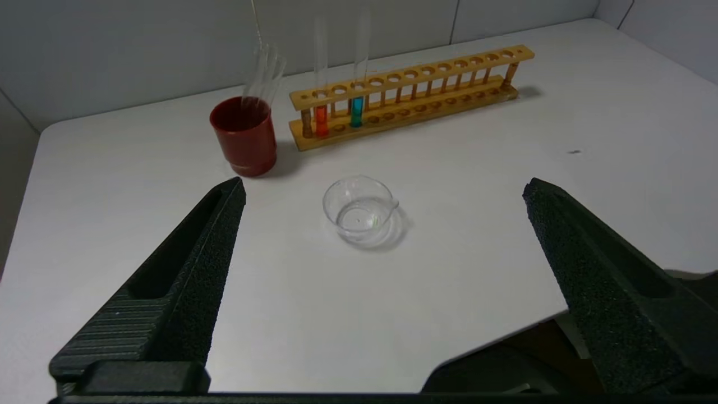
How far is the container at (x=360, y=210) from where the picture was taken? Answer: 484mm
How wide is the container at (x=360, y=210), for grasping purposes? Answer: 91mm
